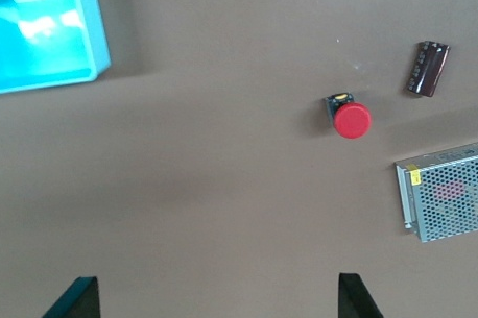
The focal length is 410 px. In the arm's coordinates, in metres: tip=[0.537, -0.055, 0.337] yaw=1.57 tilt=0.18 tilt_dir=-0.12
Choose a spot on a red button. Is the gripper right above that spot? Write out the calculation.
Red button: at (353, 116)
Where the gripper would land: (243, 108)
Gap right in the image ≈ 0.117 m
Gap up in the image ≈ 0.005 m
Image right, in the arm's axes = (cos(yaw), sin(yaw)) = (cos(1.57), sin(1.57)) = (0.001, 1.000)
Image up, in the arm's axes = (-sin(yaw), cos(yaw)) = (-1.000, 0.001)
Move = gap right * image right + gap up * image up = 0.117 * (0.001, 1.000) + 0.005 * (-1.000, 0.001) = (-0.005, 0.117) m
New position = tip + move = (0.537, -0.055) + (-0.005, 0.117) = (0.532, 0.062) m
Distance to move = sqrt((-0.005)^2 + 0.117^2) = 0.117 m
Lined up (within 0.02 m)? 0.117 >= 0.02, so no
